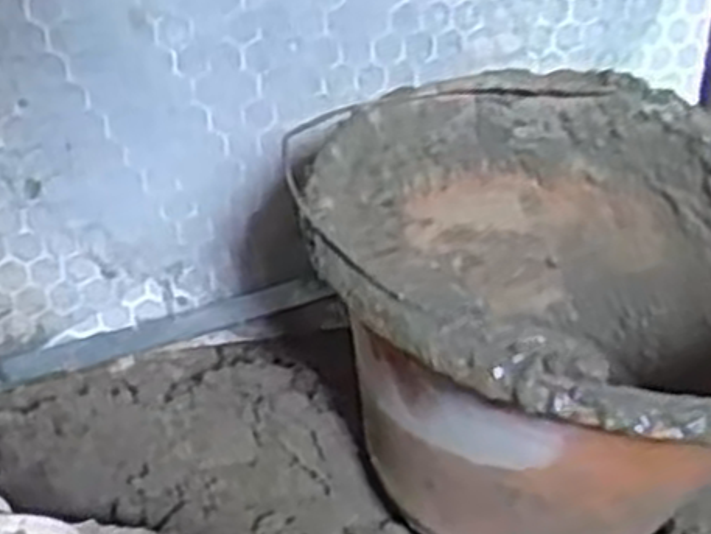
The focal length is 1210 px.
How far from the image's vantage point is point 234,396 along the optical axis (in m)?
0.676

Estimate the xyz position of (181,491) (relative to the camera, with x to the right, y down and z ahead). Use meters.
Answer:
(-0.092, 0.118, 0.634)

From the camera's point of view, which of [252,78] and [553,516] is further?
[252,78]

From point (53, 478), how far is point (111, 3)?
251mm

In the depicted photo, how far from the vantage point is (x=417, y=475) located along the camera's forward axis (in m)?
0.574

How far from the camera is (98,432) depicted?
2.088 ft

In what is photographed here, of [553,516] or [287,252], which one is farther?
[287,252]

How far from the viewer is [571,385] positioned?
0.463m

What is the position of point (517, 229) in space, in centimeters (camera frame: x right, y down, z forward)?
(8.8, -2.0, 66.6)

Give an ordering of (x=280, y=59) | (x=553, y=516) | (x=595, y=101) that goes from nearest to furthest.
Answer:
(x=553, y=516)
(x=595, y=101)
(x=280, y=59)

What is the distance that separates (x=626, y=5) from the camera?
74.6cm

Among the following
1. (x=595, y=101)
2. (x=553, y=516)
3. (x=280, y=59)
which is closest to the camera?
(x=553, y=516)

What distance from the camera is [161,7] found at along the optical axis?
2.130 feet

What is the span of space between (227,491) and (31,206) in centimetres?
19.4

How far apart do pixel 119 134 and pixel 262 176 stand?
91mm

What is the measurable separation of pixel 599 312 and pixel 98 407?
279 mm

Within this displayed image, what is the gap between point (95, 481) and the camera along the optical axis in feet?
2.032

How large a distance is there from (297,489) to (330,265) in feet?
0.613

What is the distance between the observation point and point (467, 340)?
475mm

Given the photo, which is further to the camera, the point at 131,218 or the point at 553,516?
the point at 131,218

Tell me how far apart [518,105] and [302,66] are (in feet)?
0.437

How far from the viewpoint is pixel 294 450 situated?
2.162 ft

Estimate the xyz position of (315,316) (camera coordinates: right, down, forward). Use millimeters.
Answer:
(-28, 34, 818)
